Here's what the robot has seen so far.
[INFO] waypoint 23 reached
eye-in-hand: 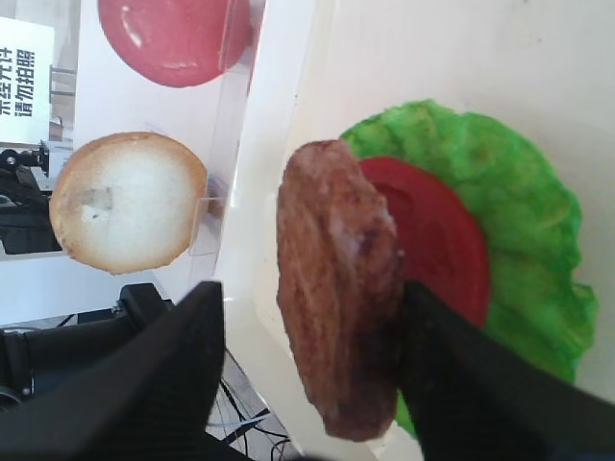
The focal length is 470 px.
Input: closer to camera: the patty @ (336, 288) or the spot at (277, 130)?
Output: patty @ (336, 288)
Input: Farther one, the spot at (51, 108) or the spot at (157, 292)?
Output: spot at (51, 108)
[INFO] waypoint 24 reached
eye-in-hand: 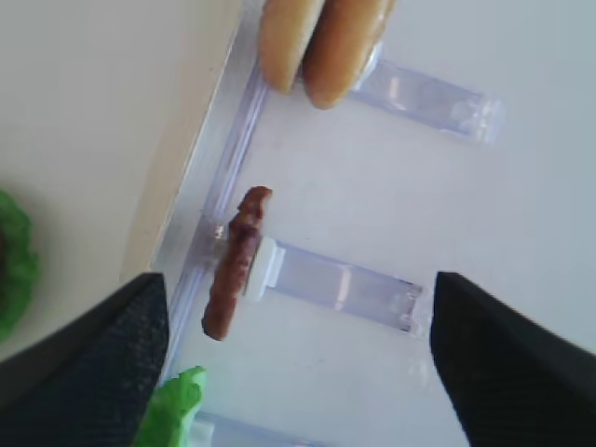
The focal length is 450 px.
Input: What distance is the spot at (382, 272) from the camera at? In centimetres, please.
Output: 32.5
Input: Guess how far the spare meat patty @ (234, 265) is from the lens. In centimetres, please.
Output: 22.5
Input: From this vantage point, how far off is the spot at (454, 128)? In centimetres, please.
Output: 33.2
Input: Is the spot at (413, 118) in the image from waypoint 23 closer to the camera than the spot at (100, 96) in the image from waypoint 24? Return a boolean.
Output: True
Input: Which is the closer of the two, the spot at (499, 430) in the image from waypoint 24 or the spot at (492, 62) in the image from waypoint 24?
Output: spot at (499, 430) in the image from waypoint 24
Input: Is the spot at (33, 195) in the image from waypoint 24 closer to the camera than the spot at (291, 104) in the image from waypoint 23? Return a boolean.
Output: False
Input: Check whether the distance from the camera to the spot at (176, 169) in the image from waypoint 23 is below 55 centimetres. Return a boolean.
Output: True
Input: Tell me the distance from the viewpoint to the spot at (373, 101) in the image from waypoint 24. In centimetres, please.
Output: 32.7
